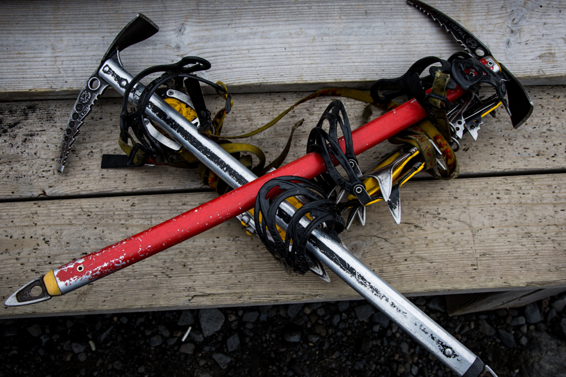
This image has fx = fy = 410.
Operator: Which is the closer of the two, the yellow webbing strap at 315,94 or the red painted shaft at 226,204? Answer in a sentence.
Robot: It looks like the red painted shaft is nearer.
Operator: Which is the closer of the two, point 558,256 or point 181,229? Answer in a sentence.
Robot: It looks like point 181,229 is nearer.
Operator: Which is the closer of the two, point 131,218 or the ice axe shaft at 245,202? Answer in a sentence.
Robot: It looks like the ice axe shaft at 245,202 is nearer.
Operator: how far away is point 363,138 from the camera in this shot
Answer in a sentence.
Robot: The camera is 563 mm from point 363,138.
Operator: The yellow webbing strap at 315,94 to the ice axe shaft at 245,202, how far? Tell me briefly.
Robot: 221 mm or so.
